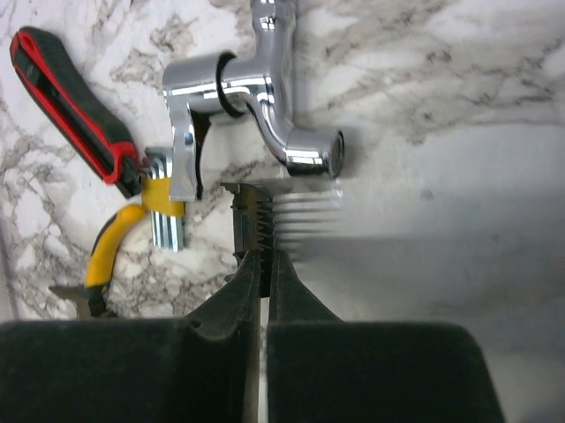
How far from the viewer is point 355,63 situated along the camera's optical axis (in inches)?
5.54

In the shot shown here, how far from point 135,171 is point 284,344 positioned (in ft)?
0.625

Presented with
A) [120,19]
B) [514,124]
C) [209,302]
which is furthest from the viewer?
[120,19]

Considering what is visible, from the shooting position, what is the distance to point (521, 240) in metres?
0.120

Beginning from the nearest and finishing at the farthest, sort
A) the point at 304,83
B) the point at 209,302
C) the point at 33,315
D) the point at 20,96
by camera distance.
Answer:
1. the point at 209,302
2. the point at 304,83
3. the point at 20,96
4. the point at 33,315

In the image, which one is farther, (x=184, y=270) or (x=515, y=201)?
(x=184, y=270)

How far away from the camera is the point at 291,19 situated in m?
0.145

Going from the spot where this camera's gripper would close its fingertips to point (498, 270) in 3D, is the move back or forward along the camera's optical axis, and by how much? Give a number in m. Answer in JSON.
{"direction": "back", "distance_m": 0.024}

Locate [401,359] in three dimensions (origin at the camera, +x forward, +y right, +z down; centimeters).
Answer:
(3.1, 1.0, 1.3)

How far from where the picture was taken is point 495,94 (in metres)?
0.118

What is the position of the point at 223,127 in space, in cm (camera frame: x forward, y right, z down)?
(17.7, -3.1, -4.4)

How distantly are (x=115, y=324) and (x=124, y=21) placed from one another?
0.739ft

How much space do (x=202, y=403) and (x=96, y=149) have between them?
0.688 ft

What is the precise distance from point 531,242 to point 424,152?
48 millimetres

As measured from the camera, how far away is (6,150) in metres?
0.296

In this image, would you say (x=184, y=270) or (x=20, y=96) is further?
(x=20, y=96)

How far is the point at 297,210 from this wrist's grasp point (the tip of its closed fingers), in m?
0.028

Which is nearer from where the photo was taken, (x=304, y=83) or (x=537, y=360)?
(x=537, y=360)

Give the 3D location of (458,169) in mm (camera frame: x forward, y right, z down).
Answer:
(127, 64, -16)

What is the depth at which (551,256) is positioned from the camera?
0.117m

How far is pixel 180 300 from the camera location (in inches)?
8.31

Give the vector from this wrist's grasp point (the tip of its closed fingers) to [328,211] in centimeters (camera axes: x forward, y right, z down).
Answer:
(0.6, 2.6, -2.0)

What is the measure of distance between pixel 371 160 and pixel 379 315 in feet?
0.218

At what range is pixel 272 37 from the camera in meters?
0.140

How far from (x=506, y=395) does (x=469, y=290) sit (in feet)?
0.137

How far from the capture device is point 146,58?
7.82 inches

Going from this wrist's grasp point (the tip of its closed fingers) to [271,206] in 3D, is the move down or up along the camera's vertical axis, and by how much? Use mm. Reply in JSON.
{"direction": "up", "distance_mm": 23}
